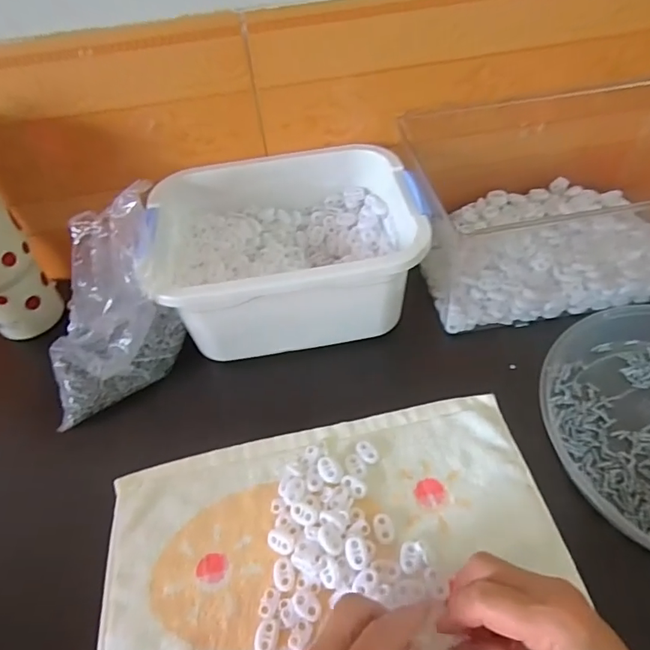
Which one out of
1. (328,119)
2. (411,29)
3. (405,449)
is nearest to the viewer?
(405,449)

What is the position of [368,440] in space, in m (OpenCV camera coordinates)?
(0.038, 0.100, 0.414)

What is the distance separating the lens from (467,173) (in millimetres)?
691

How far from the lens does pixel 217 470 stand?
0.410 m

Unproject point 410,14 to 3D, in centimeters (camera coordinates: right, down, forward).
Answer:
(7.9, -28.6, 43.9)

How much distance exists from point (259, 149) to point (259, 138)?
12 mm

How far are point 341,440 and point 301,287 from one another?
13.8 centimetres

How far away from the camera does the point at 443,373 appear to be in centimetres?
51.7

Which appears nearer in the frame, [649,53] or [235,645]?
[235,645]

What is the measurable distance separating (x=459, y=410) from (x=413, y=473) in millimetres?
73

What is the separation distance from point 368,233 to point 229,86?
194mm

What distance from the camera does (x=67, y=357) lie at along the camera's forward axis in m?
0.452

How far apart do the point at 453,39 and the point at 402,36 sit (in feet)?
0.176

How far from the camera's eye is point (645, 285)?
0.478 m

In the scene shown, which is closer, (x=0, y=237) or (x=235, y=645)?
(x=235, y=645)

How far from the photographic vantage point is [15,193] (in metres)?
0.508

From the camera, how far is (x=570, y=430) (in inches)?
15.93

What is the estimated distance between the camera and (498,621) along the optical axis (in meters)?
0.257

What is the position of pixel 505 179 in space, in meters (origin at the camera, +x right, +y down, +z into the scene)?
(0.255, -0.206, 0.675)

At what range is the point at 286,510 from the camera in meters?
0.375

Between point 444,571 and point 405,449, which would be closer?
point 444,571

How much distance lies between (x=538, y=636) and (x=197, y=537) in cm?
24.5

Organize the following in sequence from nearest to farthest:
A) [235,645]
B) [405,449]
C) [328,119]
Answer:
[235,645] < [405,449] < [328,119]
